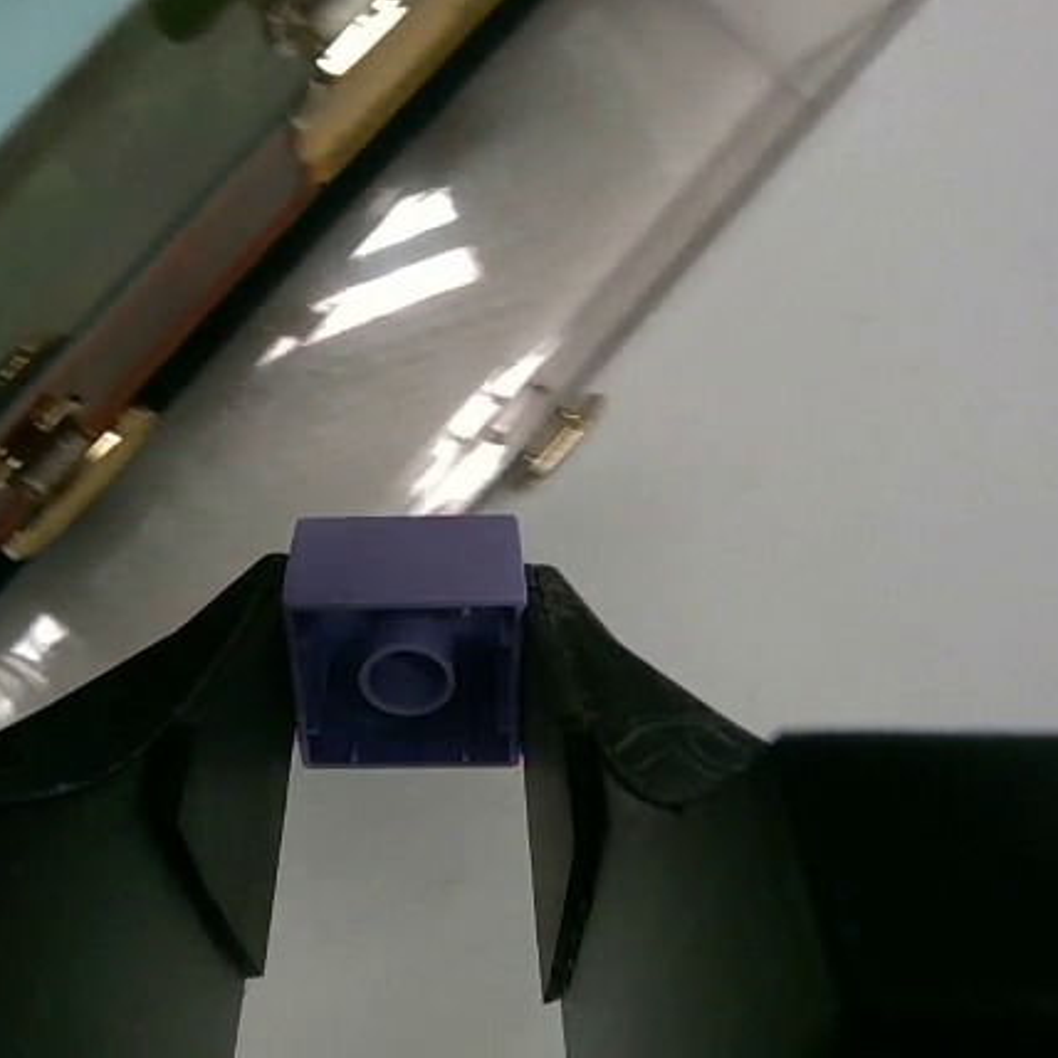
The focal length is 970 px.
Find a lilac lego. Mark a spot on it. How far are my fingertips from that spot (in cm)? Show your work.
Where the fingertips would meet: pixel (411, 583), depth ≈ 14.9 cm
Lilac lego: pixel (401, 606), depth ≈ 12.6 cm
Forward = object depth - fingertip depth = 12.6 - 14.9 = -2.3 cm
Right of the fingertips ≈ 0.0 cm
Down from the fingertips ≈ 0.0 cm
Distance = √(forward² + right² + down²) = √((-2.3)² + 0.0² + 0.0²) = 2.3 cm
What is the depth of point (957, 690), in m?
0.354
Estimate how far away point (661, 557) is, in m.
0.337
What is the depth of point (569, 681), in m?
0.096
